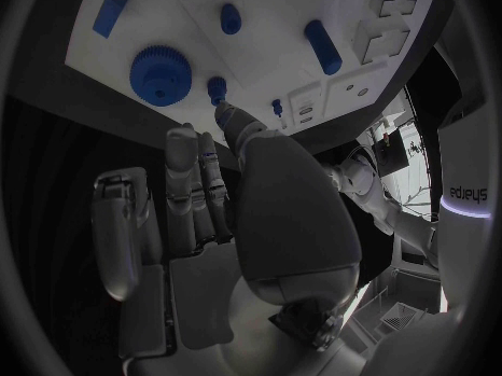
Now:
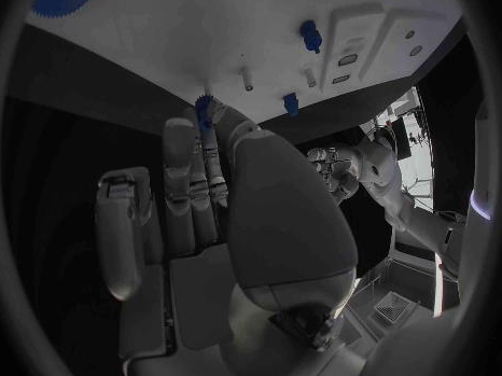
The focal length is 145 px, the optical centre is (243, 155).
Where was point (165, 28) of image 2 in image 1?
[204, 111]
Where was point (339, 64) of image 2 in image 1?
[301, 113]
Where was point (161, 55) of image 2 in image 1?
[200, 120]
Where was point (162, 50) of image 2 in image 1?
[201, 118]
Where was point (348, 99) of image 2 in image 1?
[323, 127]
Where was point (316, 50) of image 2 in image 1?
[278, 115]
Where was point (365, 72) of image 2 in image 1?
[325, 112]
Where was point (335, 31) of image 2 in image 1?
[291, 102]
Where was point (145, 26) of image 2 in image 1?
[195, 110]
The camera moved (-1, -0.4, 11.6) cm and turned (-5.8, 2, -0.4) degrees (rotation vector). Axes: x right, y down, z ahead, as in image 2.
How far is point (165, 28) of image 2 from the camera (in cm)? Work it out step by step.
Match in image 1: (204, 111)
Lens distortion: too large to triangulate
Depth ~ 7.2 cm
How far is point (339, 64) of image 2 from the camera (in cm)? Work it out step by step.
Match in image 1: (301, 113)
Lens distortion: too large to triangulate
Depth ~ 12.8 cm
